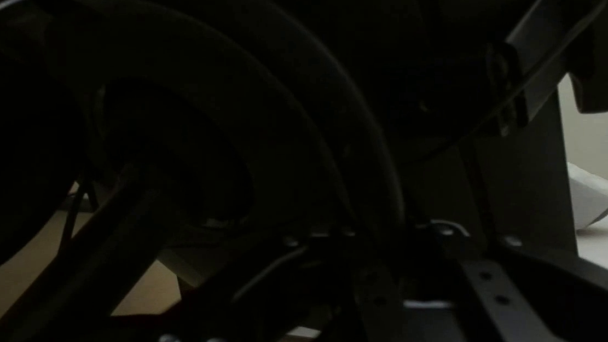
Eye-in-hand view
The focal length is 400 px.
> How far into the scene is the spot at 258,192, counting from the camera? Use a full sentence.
The depth of the spot at 258,192 is 23.5 cm.
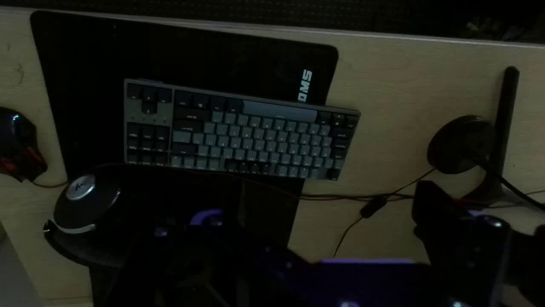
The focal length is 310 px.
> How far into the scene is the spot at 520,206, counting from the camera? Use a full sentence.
The depth of the spot at 520,206 is 73.8 cm.
